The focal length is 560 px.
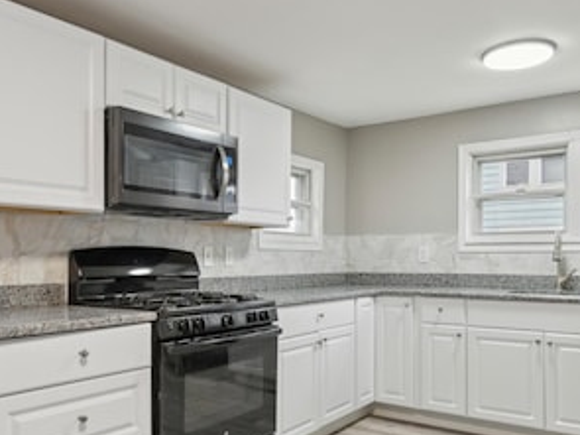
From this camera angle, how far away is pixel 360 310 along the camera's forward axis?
384cm

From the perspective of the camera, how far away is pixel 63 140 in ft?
7.73

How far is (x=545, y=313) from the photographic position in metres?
3.36

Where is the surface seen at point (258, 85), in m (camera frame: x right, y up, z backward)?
(-0.21, 0.87, -3.81)

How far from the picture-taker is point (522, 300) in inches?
134

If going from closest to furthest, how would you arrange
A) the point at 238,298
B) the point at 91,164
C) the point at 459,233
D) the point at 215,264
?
1. the point at 91,164
2. the point at 238,298
3. the point at 215,264
4. the point at 459,233

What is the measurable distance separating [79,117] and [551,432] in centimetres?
316

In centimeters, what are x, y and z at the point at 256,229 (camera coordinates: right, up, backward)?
(-23, -9, -386)

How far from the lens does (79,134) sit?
2.41 m

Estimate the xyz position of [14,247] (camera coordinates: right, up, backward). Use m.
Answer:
(-1.21, -0.14, -2.48)

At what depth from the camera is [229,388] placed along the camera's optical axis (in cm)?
259

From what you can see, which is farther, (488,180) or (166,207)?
(488,180)

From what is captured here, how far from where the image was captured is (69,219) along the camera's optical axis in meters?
2.71

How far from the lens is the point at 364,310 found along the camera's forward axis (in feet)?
12.8

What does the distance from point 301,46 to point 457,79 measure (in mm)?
1156

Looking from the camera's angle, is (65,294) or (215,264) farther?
(215,264)

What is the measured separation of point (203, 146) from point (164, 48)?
68 cm

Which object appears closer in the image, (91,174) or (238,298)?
(91,174)

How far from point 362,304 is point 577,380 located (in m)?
1.39

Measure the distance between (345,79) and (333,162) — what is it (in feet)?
3.86

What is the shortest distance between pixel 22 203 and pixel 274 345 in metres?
1.38

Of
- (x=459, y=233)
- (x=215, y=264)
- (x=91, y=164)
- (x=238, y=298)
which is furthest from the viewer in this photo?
(x=459, y=233)

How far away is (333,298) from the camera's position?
347 cm
